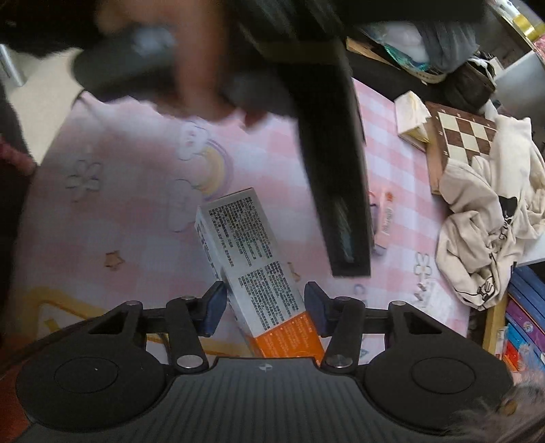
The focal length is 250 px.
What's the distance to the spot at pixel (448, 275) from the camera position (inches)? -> 10.5 in.
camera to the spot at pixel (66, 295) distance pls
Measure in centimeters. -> 15.3 cm.
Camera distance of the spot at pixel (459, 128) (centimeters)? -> 27.6 cm.
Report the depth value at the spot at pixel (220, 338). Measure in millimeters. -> 184 mm.
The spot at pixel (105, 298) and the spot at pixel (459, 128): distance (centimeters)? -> 47.6 cm.
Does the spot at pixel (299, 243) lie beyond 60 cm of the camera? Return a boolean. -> False
